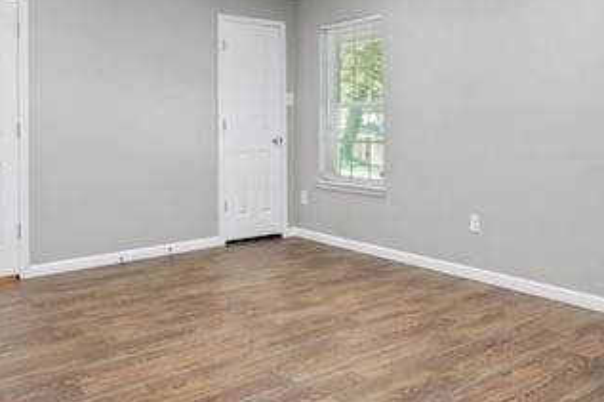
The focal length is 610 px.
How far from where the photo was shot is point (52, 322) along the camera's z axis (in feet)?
12.4

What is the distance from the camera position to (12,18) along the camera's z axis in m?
4.58

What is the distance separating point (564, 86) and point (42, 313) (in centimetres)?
348

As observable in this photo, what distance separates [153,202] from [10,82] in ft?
4.73

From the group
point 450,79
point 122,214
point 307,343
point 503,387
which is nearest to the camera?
point 503,387

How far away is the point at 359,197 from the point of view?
544 centimetres

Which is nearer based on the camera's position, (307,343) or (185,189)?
(307,343)

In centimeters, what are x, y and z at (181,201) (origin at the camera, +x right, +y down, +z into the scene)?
(-103, -2, 552)

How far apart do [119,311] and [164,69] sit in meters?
2.26

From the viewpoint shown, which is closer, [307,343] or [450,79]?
[307,343]

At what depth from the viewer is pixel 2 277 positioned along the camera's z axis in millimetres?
4769

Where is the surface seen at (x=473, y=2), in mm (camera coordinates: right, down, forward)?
(1227, -1415, 4145)

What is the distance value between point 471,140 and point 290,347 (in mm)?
2032

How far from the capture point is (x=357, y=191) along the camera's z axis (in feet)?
17.8

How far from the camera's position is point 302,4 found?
5886 mm

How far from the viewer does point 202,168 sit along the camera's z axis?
18.4 feet

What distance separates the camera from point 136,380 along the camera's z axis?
9.60ft

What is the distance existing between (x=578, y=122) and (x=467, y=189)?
3.36ft

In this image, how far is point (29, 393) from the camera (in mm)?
2848

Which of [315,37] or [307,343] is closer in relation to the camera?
[307,343]

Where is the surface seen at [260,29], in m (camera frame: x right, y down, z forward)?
(-0.40, -1.66, 5.79)

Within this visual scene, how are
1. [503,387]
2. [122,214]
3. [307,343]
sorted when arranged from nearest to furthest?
[503,387], [307,343], [122,214]

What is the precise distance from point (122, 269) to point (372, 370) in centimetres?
272
